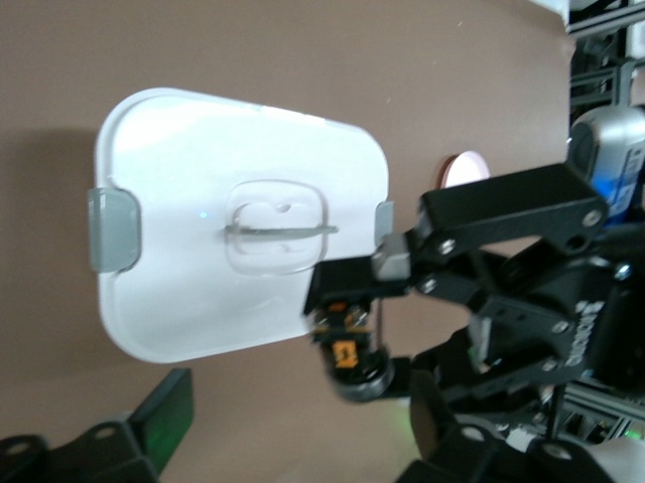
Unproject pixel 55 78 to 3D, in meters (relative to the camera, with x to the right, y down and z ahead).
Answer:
(-0.273, -0.169, 0.392)

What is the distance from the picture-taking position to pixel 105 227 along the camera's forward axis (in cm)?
29.6

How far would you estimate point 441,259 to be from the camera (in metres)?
0.216

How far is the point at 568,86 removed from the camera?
1.168 meters

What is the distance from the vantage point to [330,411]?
2.192ft

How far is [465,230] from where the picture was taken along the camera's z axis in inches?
7.94

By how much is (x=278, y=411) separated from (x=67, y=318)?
0.328 meters

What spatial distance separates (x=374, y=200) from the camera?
0.476m

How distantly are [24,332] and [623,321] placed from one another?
510mm

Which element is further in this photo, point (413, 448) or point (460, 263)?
point (413, 448)

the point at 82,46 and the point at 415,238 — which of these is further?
the point at 82,46

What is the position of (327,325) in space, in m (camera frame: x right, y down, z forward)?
(0.001, 0.050, 0.243)

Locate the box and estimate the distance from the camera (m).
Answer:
[201,272], 0.348 m

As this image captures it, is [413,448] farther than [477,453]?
Yes

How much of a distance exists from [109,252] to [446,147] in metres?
0.694

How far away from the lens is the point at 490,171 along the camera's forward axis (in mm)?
930

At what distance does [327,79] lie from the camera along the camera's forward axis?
604 millimetres

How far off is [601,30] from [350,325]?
54.98 inches
